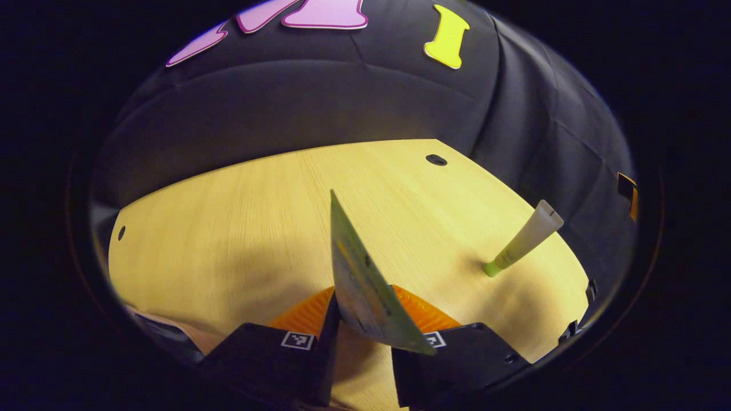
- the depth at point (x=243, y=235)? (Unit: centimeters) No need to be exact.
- About 20 cm from the camera.
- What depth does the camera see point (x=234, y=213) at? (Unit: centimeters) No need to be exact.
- It's about 23 cm away.
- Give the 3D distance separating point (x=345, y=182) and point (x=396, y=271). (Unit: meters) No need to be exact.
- About 0.18 m, straight-line.
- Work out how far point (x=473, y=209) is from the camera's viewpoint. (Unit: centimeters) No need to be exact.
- Point (x=473, y=209) sits about 30 cm away.
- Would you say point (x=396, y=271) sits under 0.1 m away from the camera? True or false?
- False
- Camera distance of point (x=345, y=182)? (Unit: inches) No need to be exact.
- It's 12 in away.
